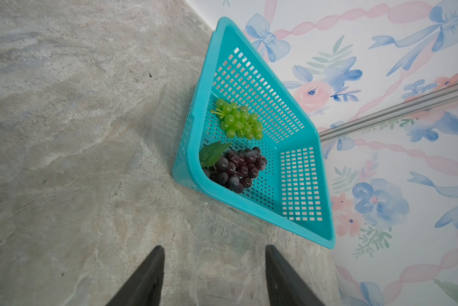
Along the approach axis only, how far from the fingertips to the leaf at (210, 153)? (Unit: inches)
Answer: ~6.6 inches.
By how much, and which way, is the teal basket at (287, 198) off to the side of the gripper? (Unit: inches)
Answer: Right: 6.6 inches.
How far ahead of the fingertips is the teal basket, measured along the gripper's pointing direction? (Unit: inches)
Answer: ~10.1 inches.
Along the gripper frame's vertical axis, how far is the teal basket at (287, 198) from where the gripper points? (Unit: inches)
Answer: Down: 7.2 inches.
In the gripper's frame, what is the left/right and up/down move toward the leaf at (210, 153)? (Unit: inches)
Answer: Left: 0.3 inches, then down: 1.2 inches.
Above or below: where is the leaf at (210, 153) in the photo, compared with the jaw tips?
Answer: Above.
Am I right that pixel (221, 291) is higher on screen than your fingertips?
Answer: No.
